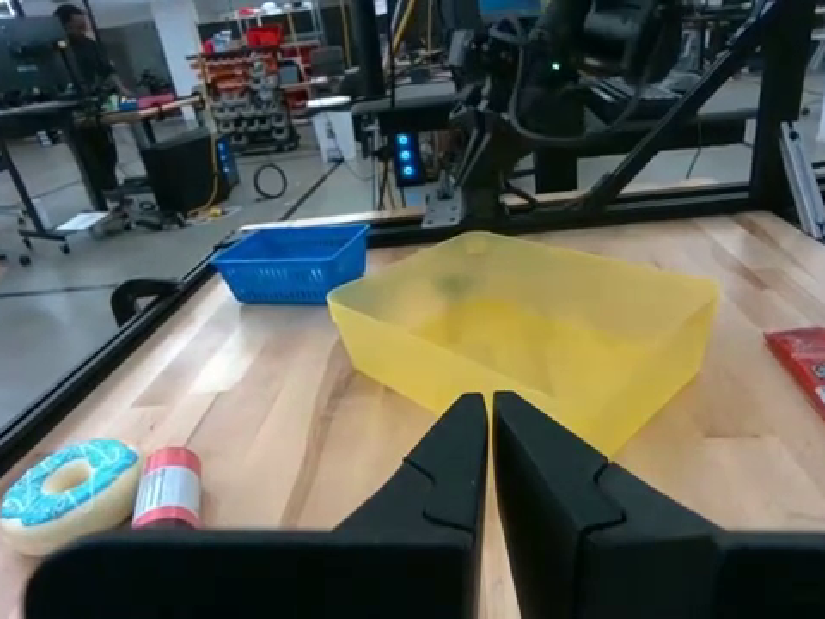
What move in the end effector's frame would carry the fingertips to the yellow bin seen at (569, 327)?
Right: 105 mm, then down: 126 mm, then forward: 368 mm.
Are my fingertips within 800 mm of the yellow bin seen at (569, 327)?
Yes.
